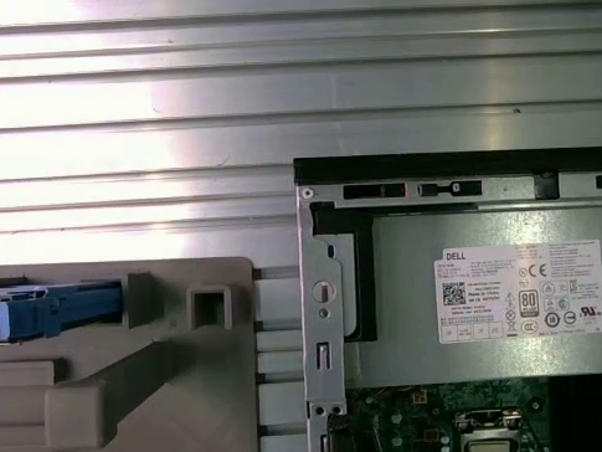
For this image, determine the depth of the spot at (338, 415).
17.8 cm.
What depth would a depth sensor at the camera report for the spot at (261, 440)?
36.6 cm.
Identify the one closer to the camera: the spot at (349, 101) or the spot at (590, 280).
The spot at (590, 280).
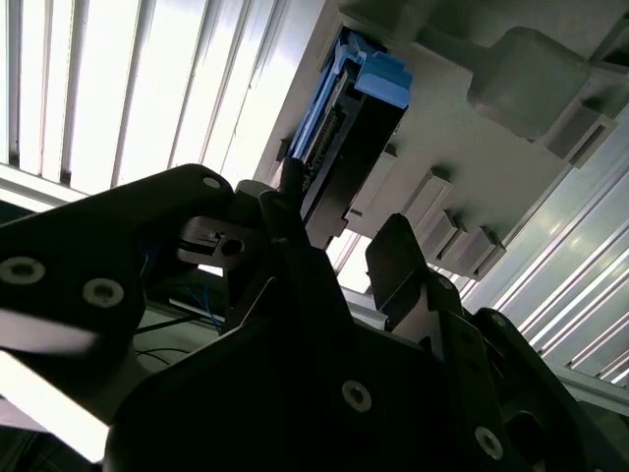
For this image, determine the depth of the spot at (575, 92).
12.7 cm.
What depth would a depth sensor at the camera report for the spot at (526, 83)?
12.6 cm.
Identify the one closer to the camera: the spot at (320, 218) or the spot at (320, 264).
The spot at (320, 264).
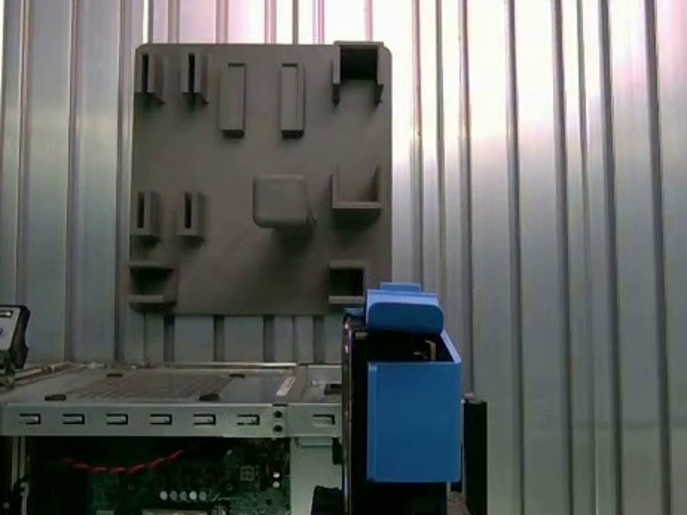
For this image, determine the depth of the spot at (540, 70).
48.4 cm.
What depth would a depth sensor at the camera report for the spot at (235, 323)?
46.5 cm.
